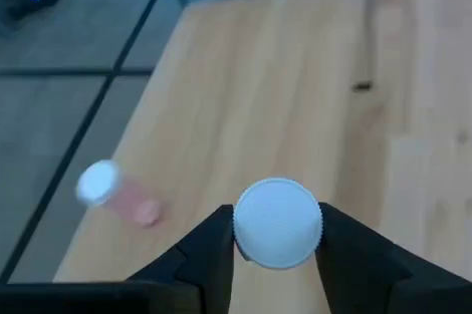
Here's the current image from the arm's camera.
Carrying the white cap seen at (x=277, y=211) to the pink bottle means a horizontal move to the left in the frame.
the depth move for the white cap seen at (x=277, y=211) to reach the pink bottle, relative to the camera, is farther
